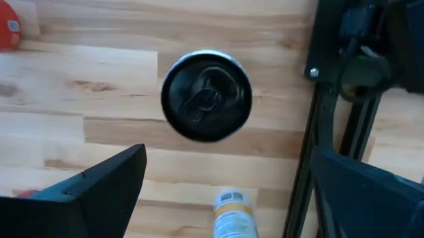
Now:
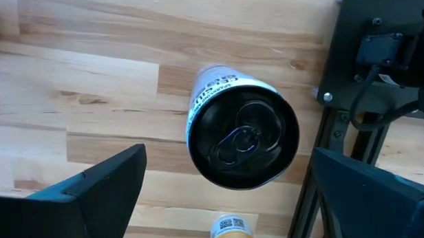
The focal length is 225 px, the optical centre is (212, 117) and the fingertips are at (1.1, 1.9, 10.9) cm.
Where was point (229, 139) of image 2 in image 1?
[193, 101]
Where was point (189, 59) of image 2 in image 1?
[184, 45]
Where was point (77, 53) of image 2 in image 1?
[87, 47]
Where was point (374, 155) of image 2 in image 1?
[367, 128]
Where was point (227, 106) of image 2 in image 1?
[190, 74]
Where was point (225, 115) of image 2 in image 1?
[189, 81]
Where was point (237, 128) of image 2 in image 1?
[199, 90]
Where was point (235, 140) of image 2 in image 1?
[199, 101]
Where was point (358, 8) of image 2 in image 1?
out of view
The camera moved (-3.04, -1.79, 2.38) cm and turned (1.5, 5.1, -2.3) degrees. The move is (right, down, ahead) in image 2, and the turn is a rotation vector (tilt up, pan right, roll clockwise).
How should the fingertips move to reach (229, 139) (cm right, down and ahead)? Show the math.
Match in image 1: (193, 101)
Lens distortion: small
With the camera's turn undone = (193, 101) rotated by (-1.5, -5.1, 2.3) degrees = (173, 106)
Disparity in x = 173 − 229 = -56 px
Pixels from centre = 173 − 212 = -39 px
Depth = (focal length × move right − pixels from centre × move ahead) / disparity = (225 × (-3.04) − (-39) × 2.38) / (-56) = (-684 − (-92.82)) / (-56) = -591.18 / (-56) = 10.6 cm
Right of the camera = (x − centre x) × depth / focal length = (229 − 212) × 10.6 / 225 = 0.8 cm
Down from the camera = (y − centre y) × depth / focal length = (139 − 117) × 10.6 / 225 = 1.0 cm
From the fingertips = (right, down, depth) − fingertips = (0.8, 1.0, 10.6) − (1.1, 1.9, 10.9) = (-0.3, -0.9, -0.3) cm
If I closed now, would that point be between the fingertips? yes
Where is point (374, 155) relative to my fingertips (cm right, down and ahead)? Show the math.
Match in image 1: (367, 128)
Lens distortion: small
With the camera's turn undone = (367, 128) rotated by (-1.5, -5.1, 2.3) degrees = (339, 139)
Disparity in x = 339 − 374 = -35 px
Pixels from centre = 339 − 212 = 127 px
Depth = (focal length × move right − pixels from centre × move ahead) / disparity = (225 × (-3.04) − 127 × 2.38) / (-35) = (-684 − 302.26) / (-35) = -986.26 / (-35) = 28.2 cm
Right of the camera ≈ 20.6 cm
Down from the camera ≈ 4.9 cm
From the fingertips = (right, down, depth) − fingertips = (20.6, 4.9, 28.2) − (1.1, 1.9, 10.9) = (19.5, 3.0, 17.3) cm
If I closed now, would that point be between the fingertips? no
